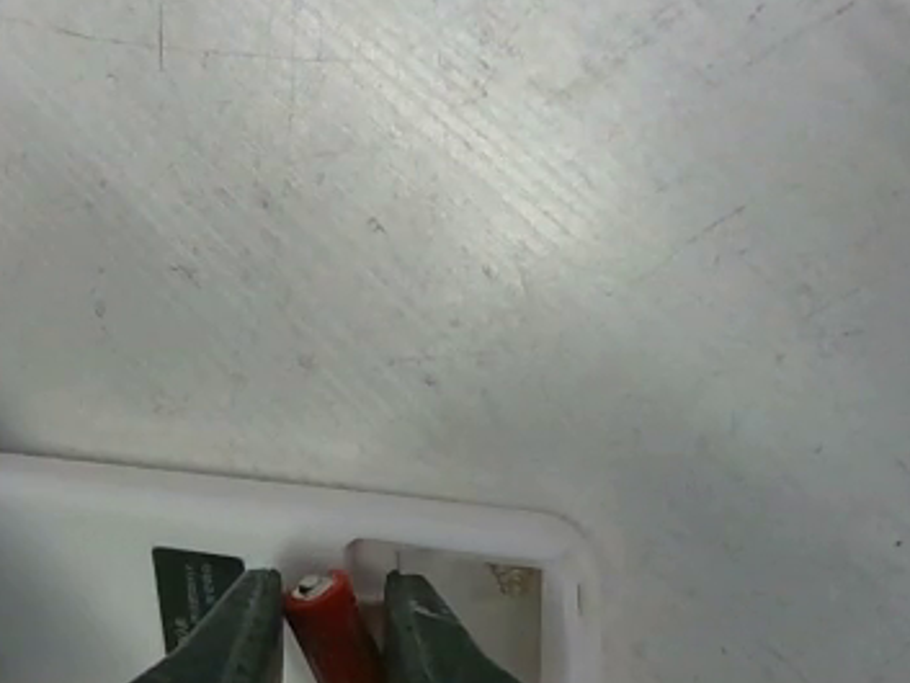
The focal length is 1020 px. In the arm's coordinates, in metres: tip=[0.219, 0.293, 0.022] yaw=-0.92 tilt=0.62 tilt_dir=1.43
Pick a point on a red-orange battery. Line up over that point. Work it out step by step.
Red-orange battery: pixel (320, 612)
Where the gripper would land: (327, 595)
Error right in the picture ≈ 0.003 m
Error up in the picture ≈ 0.003 m
Picture right, in the arm's axes = (cos(yaw), sin(yaw)) = (cos(-0.92), sin(-0.92)) = (0.606, -0.796)
Picture up, in the arm's axes = (-sin(yaw), cos(yaw)) = (0.796, 0.606)
Move = error right × picture right + error up × picture up = 0.003 × (0.606, -0.796) + 0.003 × (0.796, 0.606) = (0.004, -0.001) m
New position = tip + move = (0.219, 0.293) + (0.004, -0.001) = (0.223, 0.292) m
Distance to move = √(0.004² + (-0.001)²) = 0.004 m
Already lined up (within 0.02 m)? 0.004 < 0.02, so yes
